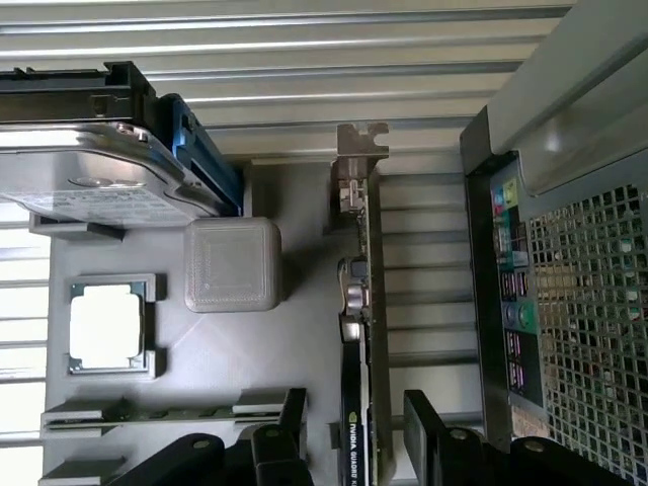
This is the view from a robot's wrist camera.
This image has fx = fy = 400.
Q: Say the depth of the gpu @ (365, 305).
A: About 0.181 metres
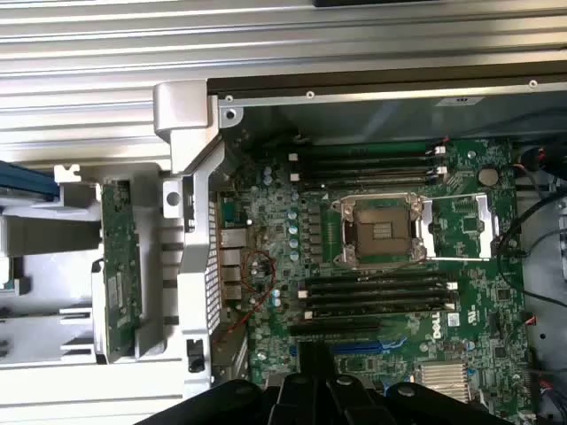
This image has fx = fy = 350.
Q: Say the depth of the holder @ (53, 327).
A: About 0.367 metres
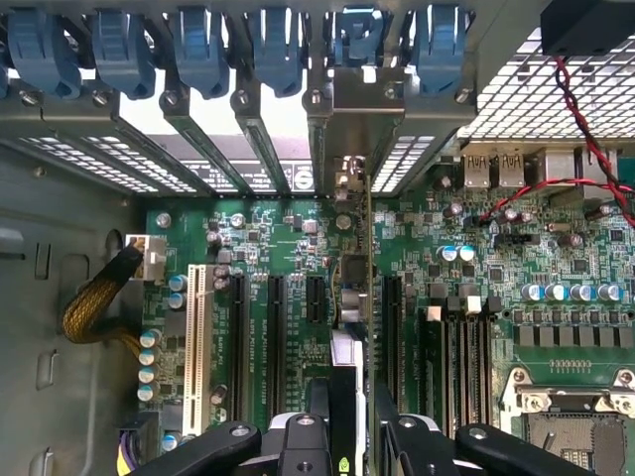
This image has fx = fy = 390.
Q: Say the depth of the point at (526, 422).
A: About 0.203 metres
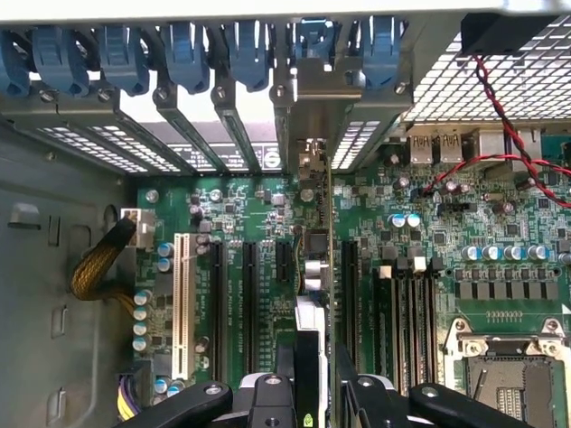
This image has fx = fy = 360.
Q: Say the depth of the motherboard @ (500, 242).
A: About 0.223 metres
